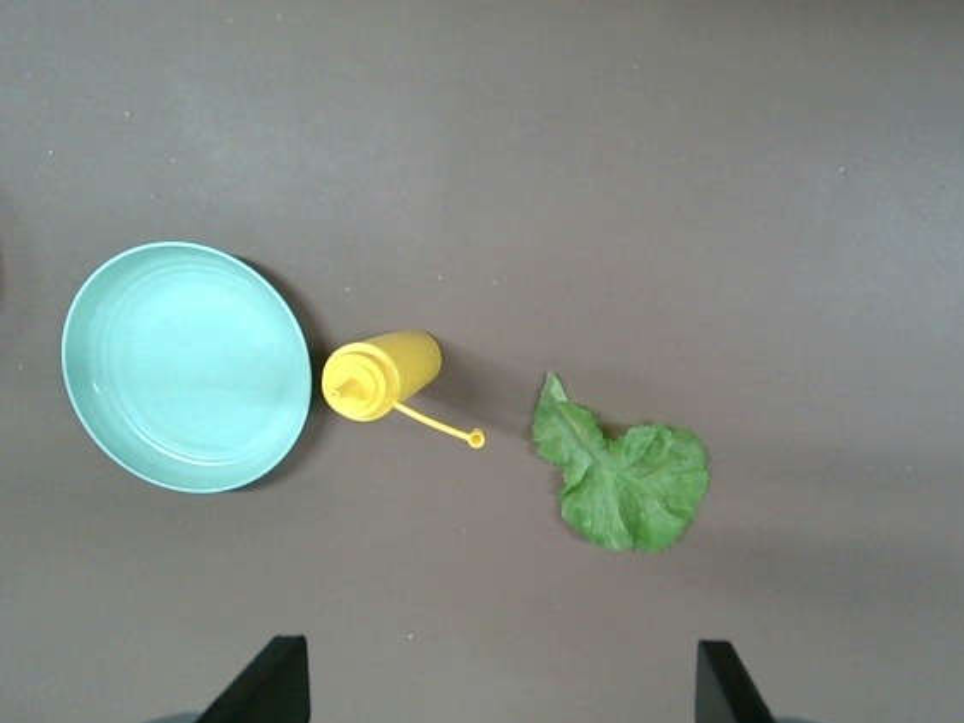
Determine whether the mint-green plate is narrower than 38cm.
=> Yes
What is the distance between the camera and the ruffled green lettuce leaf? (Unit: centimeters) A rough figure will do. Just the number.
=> 54
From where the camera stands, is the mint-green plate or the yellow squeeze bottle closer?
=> yellow squeeze bottle
